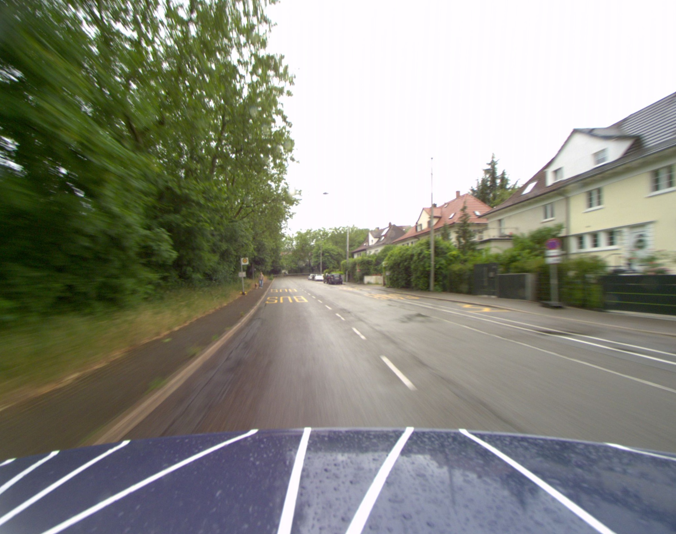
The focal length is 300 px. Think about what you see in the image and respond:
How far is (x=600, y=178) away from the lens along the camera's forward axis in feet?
67.3

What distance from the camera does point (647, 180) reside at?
18.1 metres

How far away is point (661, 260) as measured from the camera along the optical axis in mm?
17356

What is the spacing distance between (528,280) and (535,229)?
14312mm

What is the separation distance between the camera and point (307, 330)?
8795mm

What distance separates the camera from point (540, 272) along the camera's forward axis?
45.1ft

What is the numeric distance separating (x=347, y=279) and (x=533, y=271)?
35.9 meters

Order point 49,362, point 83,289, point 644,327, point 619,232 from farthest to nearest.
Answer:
point 619,232, point 644,327, point 83,289, point 49,362

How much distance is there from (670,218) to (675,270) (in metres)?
2.59

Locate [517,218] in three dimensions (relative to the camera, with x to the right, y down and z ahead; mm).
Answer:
(15292, -4151, 28127)

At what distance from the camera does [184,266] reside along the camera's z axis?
14.8m

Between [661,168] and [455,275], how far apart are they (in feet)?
35.9

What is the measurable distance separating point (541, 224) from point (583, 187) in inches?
159

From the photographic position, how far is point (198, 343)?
21.8 feet

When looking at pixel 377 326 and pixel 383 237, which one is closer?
pixel 377 326

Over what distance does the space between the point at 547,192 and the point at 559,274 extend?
1399cm

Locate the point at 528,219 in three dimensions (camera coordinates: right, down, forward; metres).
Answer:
(15.43, -3.84, 26.80)

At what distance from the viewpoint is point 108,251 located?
726 centimetres

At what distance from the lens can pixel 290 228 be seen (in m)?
41.9

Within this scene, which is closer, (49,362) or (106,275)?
(49,362)

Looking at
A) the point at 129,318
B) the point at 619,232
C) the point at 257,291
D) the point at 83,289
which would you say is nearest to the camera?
the point at 83,289

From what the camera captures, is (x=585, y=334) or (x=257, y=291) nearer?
(x=585, y=334)

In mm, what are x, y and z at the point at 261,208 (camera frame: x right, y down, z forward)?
(-8327, -6078, 31349)
